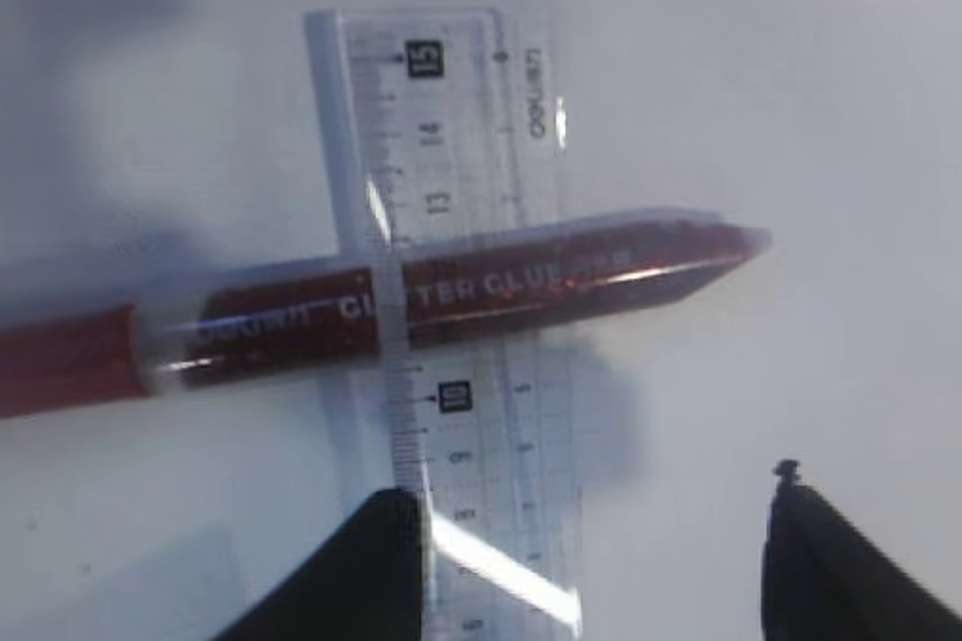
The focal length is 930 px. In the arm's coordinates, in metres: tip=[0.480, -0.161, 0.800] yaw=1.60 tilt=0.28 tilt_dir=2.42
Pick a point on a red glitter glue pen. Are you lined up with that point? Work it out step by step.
Red glitter glue pen: at (549, 277)
Spot straight below the gripper: (551, 466)
Gap right in the image ~ -0.001 m
Gap up in the image ~ 0.032 m
Image right, in the arm's axes = (cos(yaw), sin(yaw)) = (cos(1.60), sin(1.60)) = (-0.029, 1.000)
Image up, in the arm's axes = (-sin(yaw), cos(yaw)) = (-1.000, -0.029)
Move = gap right * image right + gap up * image up = -0.001 * (-0.029, 1.000) + 0.032 * (-1.000, -0.029) = (-0.032, -0.002) m
Target = tip + move = (0.480, -0.161) + (-0.032, -0.002) = (0.448, -0.163) m
Length of the move = sqrt((-0.032)**2 + (-0.002)**2) = 0.032 m
Lined up (within 0.02 m)? 0.032 >= 0.02, so no
